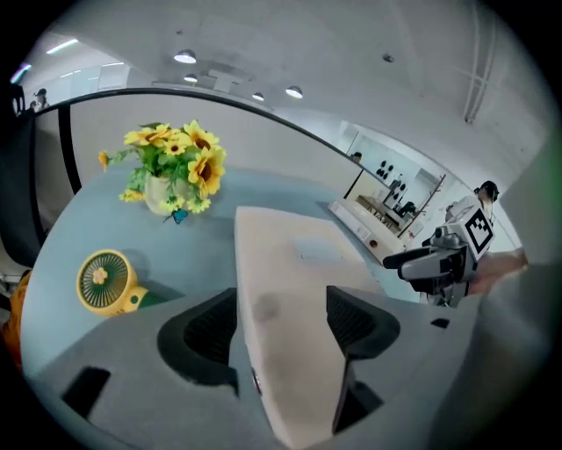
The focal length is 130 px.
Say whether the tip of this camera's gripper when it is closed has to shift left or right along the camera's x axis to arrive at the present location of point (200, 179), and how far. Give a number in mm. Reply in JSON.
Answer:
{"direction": "left", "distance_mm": 126}

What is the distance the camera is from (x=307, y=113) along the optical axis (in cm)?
434.1

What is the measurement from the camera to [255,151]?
523mm

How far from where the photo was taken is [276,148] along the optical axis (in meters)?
0.560

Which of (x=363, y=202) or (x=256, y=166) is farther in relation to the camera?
(x=363, y=202)

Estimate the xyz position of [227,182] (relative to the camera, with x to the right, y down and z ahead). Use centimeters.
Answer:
(-16.6, -13.0, 40.2)

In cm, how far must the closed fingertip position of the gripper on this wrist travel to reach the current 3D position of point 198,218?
22.8

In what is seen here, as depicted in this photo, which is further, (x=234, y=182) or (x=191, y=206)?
(x=234, y=182)

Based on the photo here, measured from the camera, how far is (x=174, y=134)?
0.157 meters

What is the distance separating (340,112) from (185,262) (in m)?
4.887

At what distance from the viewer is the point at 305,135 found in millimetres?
586

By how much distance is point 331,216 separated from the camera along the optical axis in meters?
0.509

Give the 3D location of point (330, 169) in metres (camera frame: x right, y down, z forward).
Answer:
(0.357, -0.370, 0.849)

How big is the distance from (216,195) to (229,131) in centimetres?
28.0

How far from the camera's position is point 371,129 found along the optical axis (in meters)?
2.659

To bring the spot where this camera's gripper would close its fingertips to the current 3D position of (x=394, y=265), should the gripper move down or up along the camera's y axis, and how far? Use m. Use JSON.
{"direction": "down", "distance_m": 0.034}

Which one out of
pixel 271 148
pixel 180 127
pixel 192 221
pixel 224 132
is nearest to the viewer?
pixel 192 221

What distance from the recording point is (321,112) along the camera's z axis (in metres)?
3.548

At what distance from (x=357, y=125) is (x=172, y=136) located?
445.8cm

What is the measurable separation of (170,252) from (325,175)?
927mm

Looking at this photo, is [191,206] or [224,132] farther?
[224,132]

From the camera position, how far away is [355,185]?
3.925 feet

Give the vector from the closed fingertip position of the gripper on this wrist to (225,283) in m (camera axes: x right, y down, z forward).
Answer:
(-0.087, 0.037, 0.066)

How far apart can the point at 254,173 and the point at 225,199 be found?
0.837 feet

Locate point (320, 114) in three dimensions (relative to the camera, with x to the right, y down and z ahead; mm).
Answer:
(1497, -3960, 3946)

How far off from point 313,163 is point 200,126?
60.2cm

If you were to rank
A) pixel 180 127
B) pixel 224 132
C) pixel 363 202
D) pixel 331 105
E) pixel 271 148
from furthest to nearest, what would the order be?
pixel 331 105
pixel 363 202
pixel 271 148
pixel 224 132
pixel 180 127
